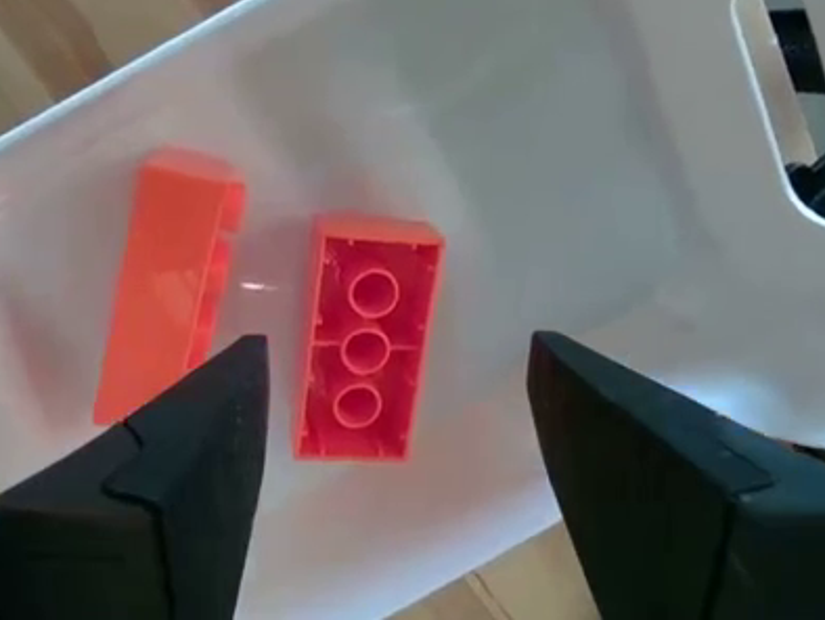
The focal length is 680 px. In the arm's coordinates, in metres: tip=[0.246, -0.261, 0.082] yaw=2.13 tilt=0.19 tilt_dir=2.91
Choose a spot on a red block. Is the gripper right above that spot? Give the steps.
Red block: at (377, 252)
Where the gripper would land: (349, 260)
Error right in the picture ≈ 0.008 m
Error up in the picture ≈ 0.002 m
Picture right, in the arm's axes = (cos(yaw), sin(yaw)) = (cos(2.13), sin(2.13)) = (-0.531, 0.848)
Picture up, in the arm's axes = (-sin(yaw), cos(yaw)) = (-0.848, -0.531)
Move = error right · picture right + error up · picture up = 0.008 · (-0.531, 0.848) + 0.002 · (-0.848, -0.531) = (-0.006, 0.006) m
Target = tip + move = (0.246, -0.261) + (-0.006, 0.006) = (0.240, -0.255) m
Length of the move = √((-0.006)² + 0.006²) = 0.008 m
Lined up (within 0.02 m)? 0.008 < 0.02, so yes
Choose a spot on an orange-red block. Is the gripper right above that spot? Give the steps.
Orange-red block: at (191, 189)
Where the gripper would land: (349, 260)
Error right in the picture ≈ -0.037 m
Error up in the picture ≈ 0.020 m
Picture right, in the arm's axes = (cos(yaw), sin(yaw)) = (cos(2.13), sin(2.13)) = (-0.531, 0.848)
Picture up, in the arm's axes = (-sin(yaw), cos(yaw)) = (-0.848, -0.531)
Move = error right · picture right + error up · picture up = -0.037 · (-0.531, 0.848) + 0.020 · (-0.848, -0.531) = (0.003, -0.042) m
Target = tip + move = (0.246, -0.261) + (0.003, -0.042) = (0.249, -0.303) m
Length of the move = √(0.003² + (-0.042)²) = 0.042 m
Lined up (within 0.02 m)? 0.042 ≥ 0.02, so no
